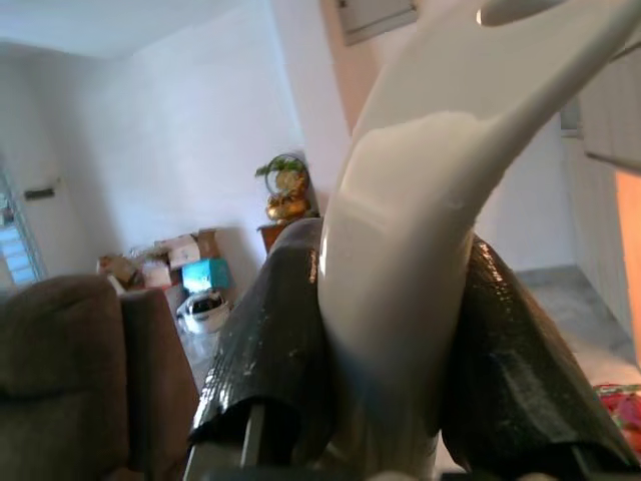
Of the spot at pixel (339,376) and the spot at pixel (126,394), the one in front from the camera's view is the spot at pixel (339,376).
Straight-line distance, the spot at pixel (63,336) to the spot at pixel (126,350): 121 mm.
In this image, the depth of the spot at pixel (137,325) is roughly 853 mm.
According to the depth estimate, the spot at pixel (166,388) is 870 mm from the camera.
